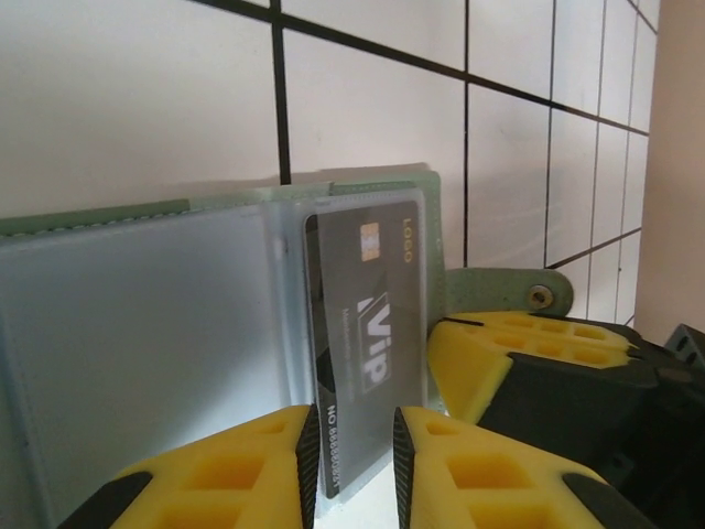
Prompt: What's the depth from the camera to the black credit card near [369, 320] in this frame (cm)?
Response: 13.8 cm

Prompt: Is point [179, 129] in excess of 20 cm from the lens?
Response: No

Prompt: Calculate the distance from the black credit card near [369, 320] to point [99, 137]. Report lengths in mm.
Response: 88 mm

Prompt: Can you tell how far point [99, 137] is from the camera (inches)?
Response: 3.4 in

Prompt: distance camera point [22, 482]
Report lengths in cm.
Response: 7.8 cm

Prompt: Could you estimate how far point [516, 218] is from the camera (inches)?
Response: 9.2 in

